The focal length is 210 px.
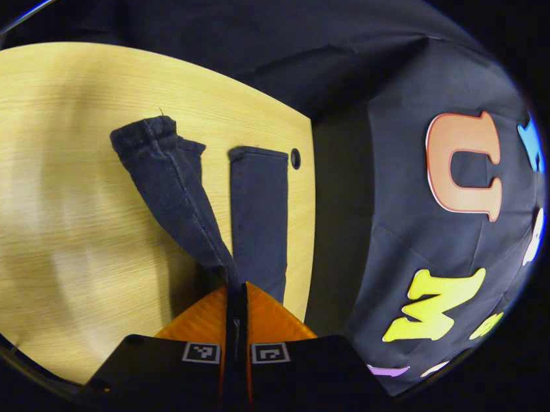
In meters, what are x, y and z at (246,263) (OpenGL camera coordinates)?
(-0.045, -0.109, -0.335)

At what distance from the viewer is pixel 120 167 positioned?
15.3 centimetres

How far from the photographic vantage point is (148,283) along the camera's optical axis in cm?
18.2

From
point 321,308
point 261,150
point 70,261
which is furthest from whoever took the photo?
point 321,308

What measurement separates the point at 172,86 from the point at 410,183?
0.530m

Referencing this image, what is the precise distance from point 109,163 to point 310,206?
1.652 ft

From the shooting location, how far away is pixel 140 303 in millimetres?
171

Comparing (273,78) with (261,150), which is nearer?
(261,150)

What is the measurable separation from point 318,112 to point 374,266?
0.512 meters

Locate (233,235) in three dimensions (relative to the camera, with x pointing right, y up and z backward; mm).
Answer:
(-61, -50, -304)

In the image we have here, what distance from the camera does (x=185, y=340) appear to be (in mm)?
67

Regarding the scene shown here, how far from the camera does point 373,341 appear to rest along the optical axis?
51.8 cm

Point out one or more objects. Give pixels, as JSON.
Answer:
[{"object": "light wooden table", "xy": [47, 199]}]

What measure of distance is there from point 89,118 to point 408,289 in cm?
74.7

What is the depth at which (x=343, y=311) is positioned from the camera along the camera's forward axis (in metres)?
0.586

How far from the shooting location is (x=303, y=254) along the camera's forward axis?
0.565 m

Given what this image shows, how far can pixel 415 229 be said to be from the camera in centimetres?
45.0

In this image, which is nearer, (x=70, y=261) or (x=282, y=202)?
(x=70, y=261)
